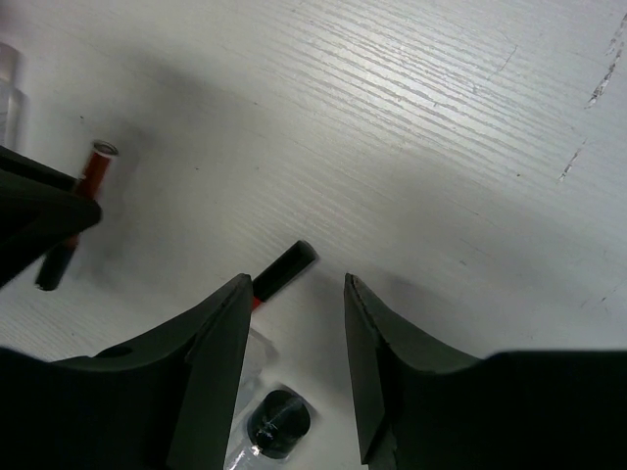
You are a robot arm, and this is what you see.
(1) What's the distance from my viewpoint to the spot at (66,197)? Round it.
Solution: About 0.18 metres.
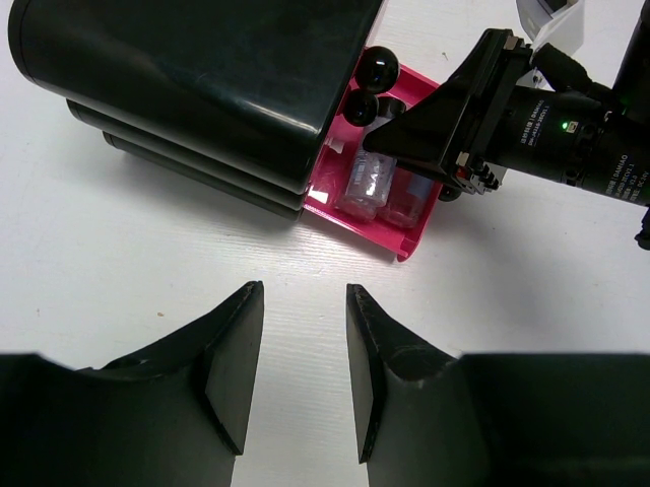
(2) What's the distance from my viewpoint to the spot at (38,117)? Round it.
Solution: About 0.40 metres.
